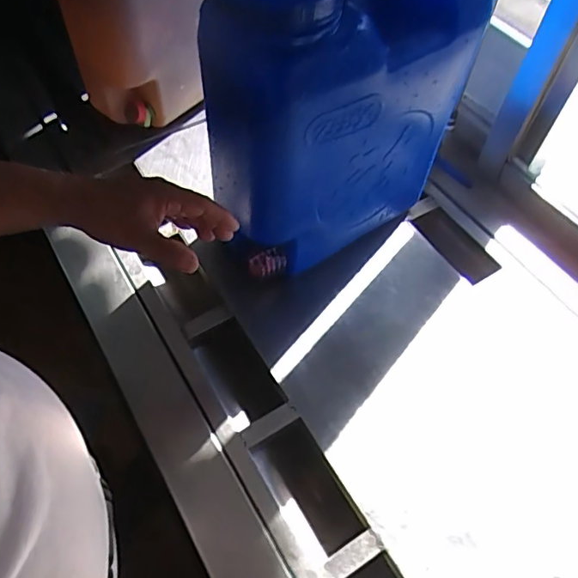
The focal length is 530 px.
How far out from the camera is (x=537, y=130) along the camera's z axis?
86.4cm

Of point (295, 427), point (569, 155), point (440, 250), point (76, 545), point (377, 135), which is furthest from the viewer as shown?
point (569, 155)

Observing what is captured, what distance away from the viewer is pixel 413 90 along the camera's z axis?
1.985ft

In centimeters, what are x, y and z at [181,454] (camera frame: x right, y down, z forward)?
(-13.7, 21.1, 68.7)

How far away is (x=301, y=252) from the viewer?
764mm

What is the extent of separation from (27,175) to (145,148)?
0.57 m

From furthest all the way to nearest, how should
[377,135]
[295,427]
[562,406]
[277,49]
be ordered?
[562,406] → [295,427] → [377,135] → [277,49]

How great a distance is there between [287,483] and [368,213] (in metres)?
0.39

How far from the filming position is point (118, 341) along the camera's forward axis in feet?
2.52

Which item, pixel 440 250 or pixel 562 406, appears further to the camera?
pixel 440 250

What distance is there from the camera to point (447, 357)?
82.9 centimetres

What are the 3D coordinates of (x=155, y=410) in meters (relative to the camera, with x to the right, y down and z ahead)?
(-0.181, 0.165, 0.727)

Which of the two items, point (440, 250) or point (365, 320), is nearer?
point (365, 320)

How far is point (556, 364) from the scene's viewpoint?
0.81 metres

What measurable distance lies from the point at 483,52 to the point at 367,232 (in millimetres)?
412

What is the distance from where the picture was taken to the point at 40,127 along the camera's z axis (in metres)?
1.00

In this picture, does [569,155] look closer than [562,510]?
No

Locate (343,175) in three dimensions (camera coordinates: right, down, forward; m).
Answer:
(0.066, -0.140, 0.649)

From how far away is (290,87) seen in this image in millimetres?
522

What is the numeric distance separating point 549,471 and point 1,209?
78.0 centimetres

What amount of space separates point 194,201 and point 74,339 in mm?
382

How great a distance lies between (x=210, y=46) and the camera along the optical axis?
1.755ft

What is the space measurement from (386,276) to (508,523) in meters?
0.39
